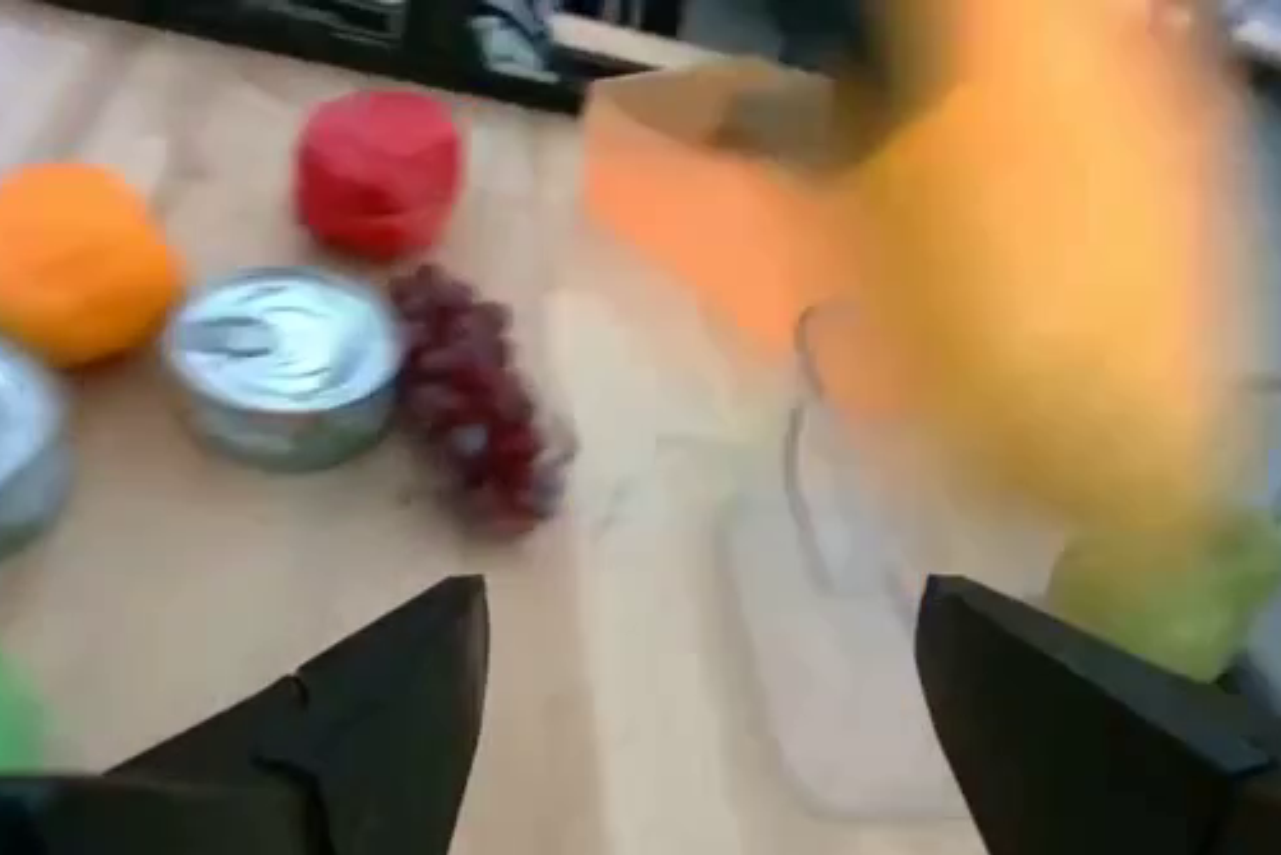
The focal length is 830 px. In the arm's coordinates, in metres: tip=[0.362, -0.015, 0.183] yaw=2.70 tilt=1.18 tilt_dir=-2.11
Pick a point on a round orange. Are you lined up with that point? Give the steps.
Round orange: pixel (62, 271)
Where the gripper would land if it went straight down: below the image
Offset right in the image ≈ -0.187 m
Offset up in the image ≈ 0.187 m
Image right, in the arm's axes = (cos(yaw), sin(yaw)) = (cos(2.70), sin(2.70)) = (-0.904, 0.427)
Image up, in the arm's axes = (-sin(yaw), cos(yaw)) = (-0.427, -0.904)
Move = offset right × image right + offset up × image up = -0.187 × (-0.904, 0.427) + 0.187 × (-0.427, -0.904) = (0.089, -0.249) m
Goal = tip + move = (0.362, -0.015) + (0.089, -0.249) = (0.451, -0.264) m
Length of the move = √(0.089² + (-0.249)²) = 0.264 m
Lined up (within 0.02 m)? 0.264 ≥ 0.02, so no
